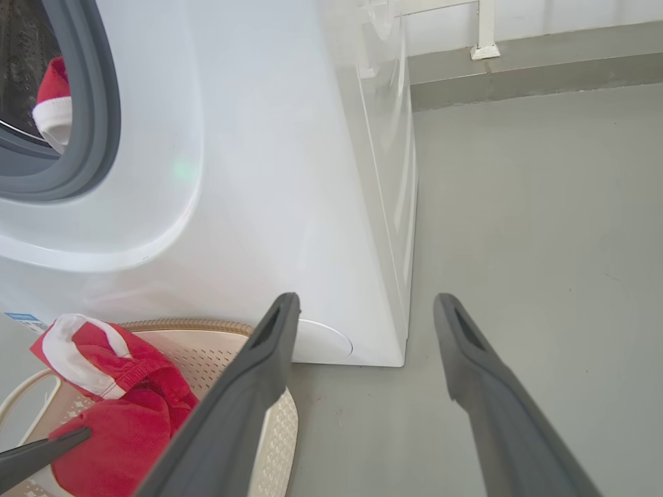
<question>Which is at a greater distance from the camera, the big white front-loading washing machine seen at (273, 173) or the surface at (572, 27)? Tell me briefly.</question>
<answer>I'd go with the surface at (572, 27).</answer>
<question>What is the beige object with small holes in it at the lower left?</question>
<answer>It is a laundry basket.</answer>
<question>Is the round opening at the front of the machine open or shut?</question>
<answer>Open</answer>
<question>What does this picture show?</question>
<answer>A gripper is near a white front-loading washing machine on a grey floor, with red and white fabric both in a basket and in the machine's opening.</answer>
